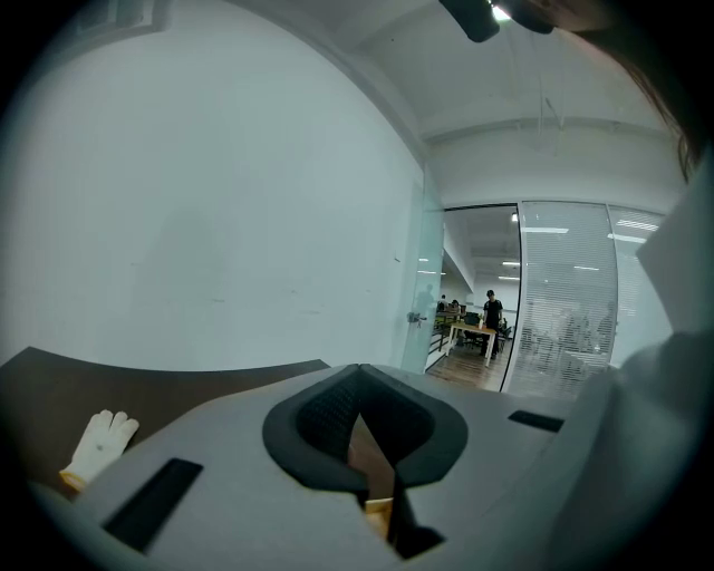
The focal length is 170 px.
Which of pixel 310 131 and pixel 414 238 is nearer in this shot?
pixel 310 131

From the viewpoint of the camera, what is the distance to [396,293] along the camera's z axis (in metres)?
1.386

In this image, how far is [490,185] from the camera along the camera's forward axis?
5.785 ft

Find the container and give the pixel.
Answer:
(379, 514)

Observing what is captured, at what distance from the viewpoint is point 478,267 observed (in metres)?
4.650

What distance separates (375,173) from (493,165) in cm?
212.0

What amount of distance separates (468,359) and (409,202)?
14.655ft

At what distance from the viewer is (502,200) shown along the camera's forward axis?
1655mm

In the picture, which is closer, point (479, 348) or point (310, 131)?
point (310, 131)

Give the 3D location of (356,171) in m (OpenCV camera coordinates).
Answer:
(-0.022, -0.698, 0.912)

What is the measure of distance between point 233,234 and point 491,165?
304.0 cm

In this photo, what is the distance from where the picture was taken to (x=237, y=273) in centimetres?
50.9

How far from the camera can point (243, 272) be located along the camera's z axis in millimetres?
528

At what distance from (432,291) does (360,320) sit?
1097 mm

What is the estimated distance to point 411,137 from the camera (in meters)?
2.002

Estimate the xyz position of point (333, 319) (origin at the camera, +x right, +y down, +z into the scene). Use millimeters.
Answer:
(-143, 176, 877)

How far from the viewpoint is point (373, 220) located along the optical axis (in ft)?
3.512

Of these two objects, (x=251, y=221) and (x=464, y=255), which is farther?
(x=464, y=255)
